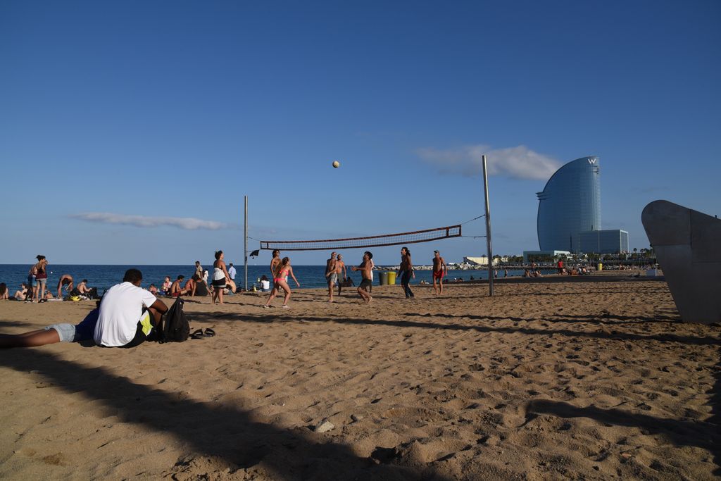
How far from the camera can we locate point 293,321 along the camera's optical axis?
841 cm

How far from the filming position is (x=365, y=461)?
2420 mm

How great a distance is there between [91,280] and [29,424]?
5977 cm

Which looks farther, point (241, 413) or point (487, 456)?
point (241, 413)

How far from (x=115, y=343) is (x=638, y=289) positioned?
15938 mm

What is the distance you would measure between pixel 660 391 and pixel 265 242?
1950 centimetres

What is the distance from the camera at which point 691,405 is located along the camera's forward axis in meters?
3.30

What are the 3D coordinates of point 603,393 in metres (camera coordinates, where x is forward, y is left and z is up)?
(3.58, -1.91, -1.21)

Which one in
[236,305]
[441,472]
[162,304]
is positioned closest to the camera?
[441,472]

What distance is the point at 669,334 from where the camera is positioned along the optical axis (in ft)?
20.2

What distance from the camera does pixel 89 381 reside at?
4066 mm

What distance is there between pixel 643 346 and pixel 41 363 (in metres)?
6.72

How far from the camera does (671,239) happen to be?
7020 mm

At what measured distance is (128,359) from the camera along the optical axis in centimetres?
496

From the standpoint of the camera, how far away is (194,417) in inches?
125

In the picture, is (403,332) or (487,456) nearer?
(487,456)

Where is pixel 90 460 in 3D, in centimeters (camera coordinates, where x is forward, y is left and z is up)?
(249, 148, -121)

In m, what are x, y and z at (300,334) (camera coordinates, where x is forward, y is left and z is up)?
(6.74, 0.89, -1.40)

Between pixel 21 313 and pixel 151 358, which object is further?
pixel 21 313

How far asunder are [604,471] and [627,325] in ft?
18.5

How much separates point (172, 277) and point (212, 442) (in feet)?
232

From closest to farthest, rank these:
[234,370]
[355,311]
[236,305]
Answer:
[234,370] → [355,311] → [236,305]

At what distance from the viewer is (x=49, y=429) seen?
2.92m
